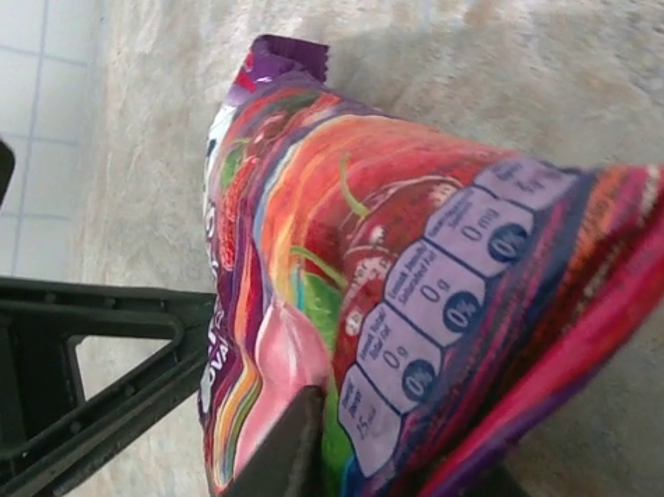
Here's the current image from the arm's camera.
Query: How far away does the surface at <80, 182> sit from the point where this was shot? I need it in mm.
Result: 421 mm
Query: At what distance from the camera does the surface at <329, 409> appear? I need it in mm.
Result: 81 mm
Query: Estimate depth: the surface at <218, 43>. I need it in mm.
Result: 236 mm
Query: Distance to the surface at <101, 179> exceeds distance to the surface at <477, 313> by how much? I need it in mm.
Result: 310 mm
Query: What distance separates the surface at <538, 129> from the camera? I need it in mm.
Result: 111 mm
